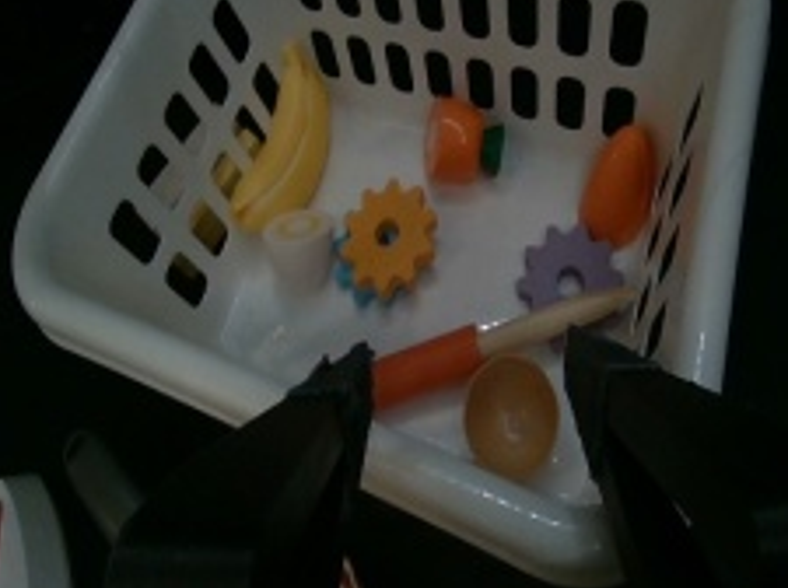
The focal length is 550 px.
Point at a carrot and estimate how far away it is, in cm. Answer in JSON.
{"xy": [453, 145], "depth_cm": 29.5}
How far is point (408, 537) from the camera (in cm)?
27.1
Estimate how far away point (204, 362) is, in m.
0.182
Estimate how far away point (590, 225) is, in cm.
28.7
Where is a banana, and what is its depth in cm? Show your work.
Location: (285, 141)
Endpoints: (268, 135), (327, 157)
Apparent size = √((327 − 268)² + (157 − 135)²) = 63 px
Real size ≈ 3.5 cm
Distance from the camera = focal length × real size ÷ apparent size = 550 × 3.5 ÷ 63 = 30.6 cm
